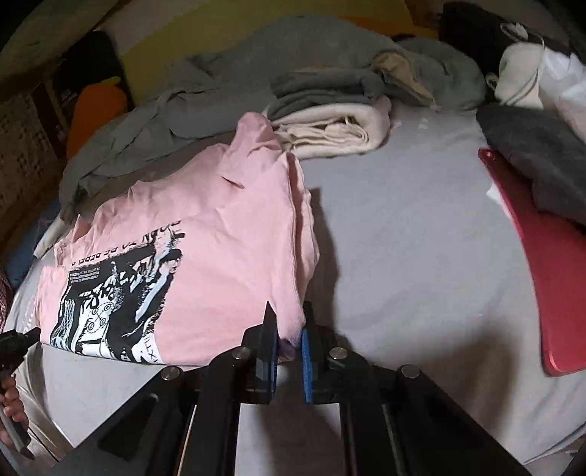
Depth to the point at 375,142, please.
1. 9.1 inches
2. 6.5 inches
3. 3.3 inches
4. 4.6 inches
1
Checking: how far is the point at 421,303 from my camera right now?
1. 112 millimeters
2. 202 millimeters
1
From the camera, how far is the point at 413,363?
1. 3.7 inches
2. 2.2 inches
1
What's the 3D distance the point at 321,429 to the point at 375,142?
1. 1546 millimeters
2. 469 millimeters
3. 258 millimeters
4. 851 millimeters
3
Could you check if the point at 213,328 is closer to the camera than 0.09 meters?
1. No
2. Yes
1
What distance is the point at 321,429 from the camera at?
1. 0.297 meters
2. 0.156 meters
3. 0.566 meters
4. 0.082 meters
4
